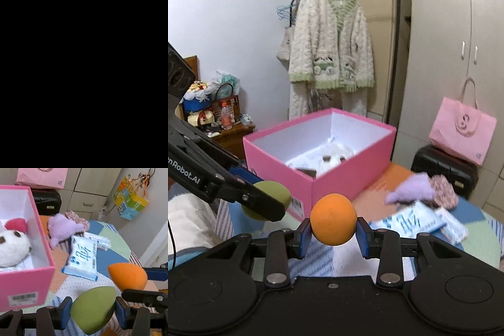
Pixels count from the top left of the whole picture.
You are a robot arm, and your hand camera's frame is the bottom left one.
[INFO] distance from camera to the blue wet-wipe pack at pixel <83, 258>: 373 millimetres.
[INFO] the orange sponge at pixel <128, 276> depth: 185 millimetres.
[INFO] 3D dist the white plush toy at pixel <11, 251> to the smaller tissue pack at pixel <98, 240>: 256 millimetres.
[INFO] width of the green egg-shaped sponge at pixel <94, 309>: 36 millimetres.
